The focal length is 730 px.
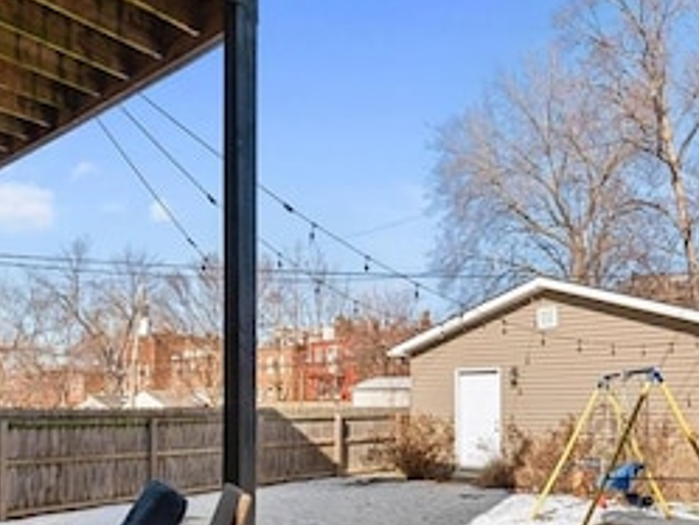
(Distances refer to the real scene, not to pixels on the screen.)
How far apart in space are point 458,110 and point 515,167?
8.37 ft

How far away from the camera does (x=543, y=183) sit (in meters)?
21.0

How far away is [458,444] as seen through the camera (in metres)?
12.6

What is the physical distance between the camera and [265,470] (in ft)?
37.6

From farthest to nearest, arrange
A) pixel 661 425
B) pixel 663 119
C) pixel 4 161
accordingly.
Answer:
pixel 663 119, pixel 661 425, pixel 4 161

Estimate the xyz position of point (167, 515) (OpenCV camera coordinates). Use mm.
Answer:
(-896, 1270, 3535)

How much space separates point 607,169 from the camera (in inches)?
790

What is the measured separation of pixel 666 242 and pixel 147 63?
58.4ft

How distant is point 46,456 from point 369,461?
20.6ft

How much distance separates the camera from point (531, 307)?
12.4 meters

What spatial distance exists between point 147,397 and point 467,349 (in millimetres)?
16052

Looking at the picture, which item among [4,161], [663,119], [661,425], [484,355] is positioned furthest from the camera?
[663,119]

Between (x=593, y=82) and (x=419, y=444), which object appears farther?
(x=593, y=82)

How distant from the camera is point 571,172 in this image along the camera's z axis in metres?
20.7

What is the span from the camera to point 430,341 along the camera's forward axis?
13242 millimetres

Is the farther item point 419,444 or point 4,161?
point 419,444

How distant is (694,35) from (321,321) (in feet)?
50.7

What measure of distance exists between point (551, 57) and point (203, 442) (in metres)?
15.3

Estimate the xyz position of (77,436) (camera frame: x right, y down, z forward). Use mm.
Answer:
(-3364, 2232, 9125)

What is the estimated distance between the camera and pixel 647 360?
1114 centimetres

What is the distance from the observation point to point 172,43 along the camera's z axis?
4779 mm

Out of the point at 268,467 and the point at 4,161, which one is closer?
the point at 4,161

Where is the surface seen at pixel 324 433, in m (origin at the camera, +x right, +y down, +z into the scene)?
(-0.41, 3.10, 12.67)
